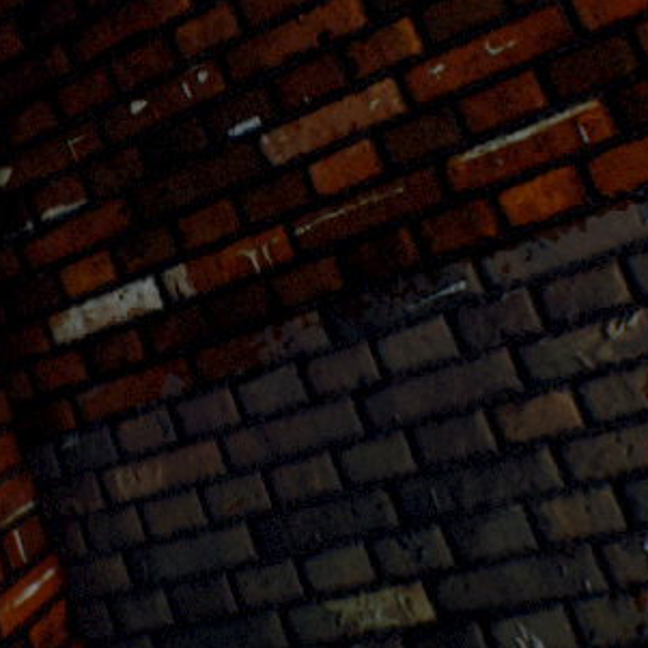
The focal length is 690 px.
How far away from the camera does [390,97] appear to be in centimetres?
130

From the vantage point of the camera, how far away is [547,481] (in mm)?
1408

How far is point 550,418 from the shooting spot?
1.38m

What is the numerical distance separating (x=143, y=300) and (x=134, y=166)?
29 centimetres

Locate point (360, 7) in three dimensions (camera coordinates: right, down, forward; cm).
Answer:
(7, -61, 126)

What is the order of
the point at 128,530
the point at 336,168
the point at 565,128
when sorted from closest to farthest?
1. the point at 565,128
2. the point at 336,168
3. the point at 128,530

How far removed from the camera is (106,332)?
1.53m

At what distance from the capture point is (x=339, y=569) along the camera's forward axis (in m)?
1.53

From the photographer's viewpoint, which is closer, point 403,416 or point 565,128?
point 565,128

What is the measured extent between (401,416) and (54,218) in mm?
861

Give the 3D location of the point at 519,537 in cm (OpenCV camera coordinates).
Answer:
(35, 37, 144)

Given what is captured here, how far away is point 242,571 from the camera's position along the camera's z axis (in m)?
1.58

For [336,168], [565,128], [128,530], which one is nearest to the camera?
[565,128]

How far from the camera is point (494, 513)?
4.73ft

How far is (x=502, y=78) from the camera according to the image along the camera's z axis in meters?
1.26

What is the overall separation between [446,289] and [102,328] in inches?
29.6

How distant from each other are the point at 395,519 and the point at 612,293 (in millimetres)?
597

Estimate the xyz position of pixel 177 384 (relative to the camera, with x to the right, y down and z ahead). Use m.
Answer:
(-0.33, 0.12, 1.53)

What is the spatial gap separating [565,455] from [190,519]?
0.77 metres

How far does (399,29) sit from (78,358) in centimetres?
100

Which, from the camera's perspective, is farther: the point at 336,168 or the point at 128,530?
the point at 128,530

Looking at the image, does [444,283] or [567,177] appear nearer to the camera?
[567,177]

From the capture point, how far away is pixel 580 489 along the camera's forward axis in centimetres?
140
